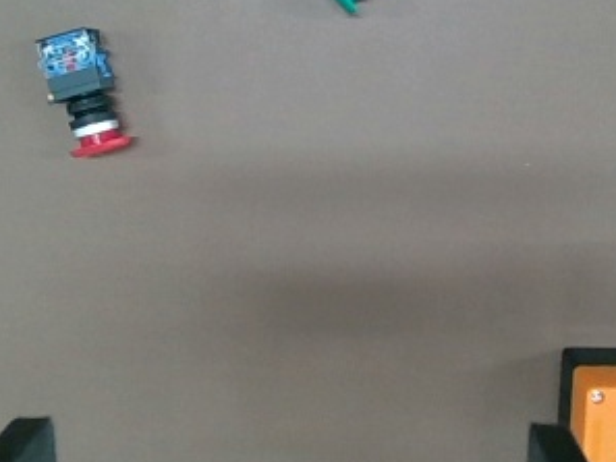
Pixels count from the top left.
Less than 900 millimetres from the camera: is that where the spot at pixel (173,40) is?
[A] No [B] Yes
B

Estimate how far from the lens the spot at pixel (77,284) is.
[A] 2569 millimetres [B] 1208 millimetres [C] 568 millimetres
C

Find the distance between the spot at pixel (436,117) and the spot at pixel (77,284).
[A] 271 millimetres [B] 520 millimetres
A

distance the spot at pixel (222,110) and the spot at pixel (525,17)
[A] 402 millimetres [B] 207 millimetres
B

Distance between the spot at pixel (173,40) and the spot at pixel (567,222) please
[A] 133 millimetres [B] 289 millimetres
B

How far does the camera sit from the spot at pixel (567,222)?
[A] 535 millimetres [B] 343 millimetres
A

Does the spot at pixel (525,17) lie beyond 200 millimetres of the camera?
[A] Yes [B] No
A

